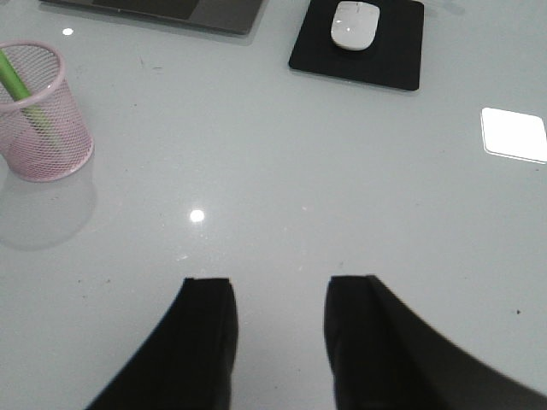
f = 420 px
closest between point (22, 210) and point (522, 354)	point (522, 354)
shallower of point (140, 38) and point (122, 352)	point (122, 352)
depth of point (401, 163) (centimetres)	45
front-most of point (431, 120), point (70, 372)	point (70, 372)
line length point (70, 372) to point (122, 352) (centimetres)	4
